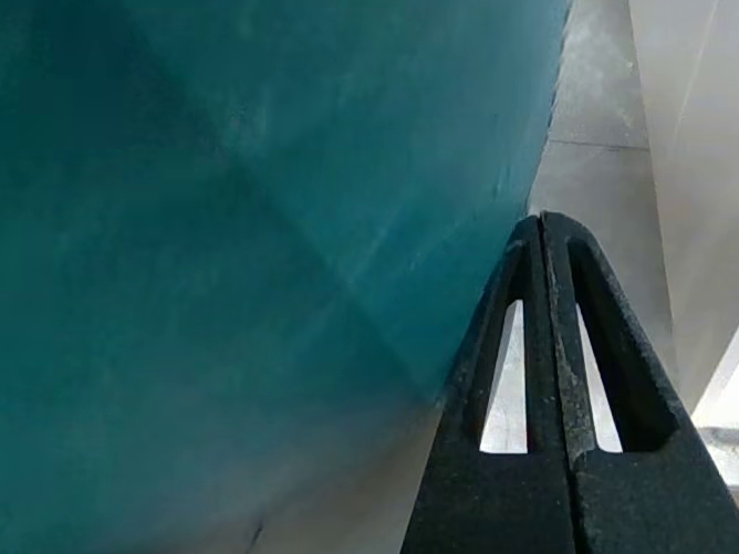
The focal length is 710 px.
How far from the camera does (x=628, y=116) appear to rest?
124.9 centimetres

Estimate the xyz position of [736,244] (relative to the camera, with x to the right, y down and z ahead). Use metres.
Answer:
(0.350, -0.031, 0.634)

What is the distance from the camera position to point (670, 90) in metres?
0.991

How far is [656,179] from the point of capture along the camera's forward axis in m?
1.028

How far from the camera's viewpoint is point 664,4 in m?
1.121

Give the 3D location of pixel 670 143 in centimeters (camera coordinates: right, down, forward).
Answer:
(42.8, -19.1, 95.6)

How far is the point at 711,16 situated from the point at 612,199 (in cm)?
35.8

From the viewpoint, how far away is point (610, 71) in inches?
53.32

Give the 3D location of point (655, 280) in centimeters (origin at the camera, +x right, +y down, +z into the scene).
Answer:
(41.2, 0.4, 97.7)

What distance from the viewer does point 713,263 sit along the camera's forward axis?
0.701 meters

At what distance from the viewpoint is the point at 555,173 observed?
115.3 centimetres

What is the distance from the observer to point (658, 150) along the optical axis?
1041mm

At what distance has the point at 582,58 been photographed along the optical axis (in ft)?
4.555
